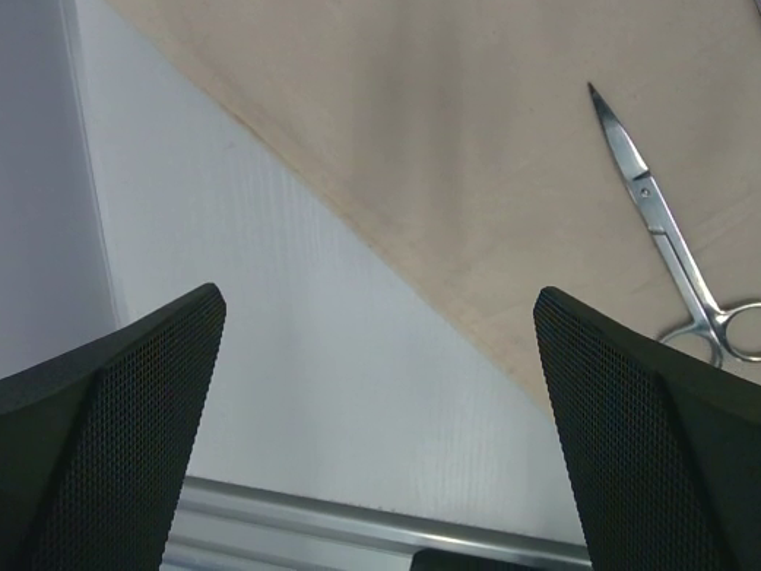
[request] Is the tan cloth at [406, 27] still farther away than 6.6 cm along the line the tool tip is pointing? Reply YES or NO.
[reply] YES
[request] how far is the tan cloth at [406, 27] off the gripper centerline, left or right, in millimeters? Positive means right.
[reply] 10
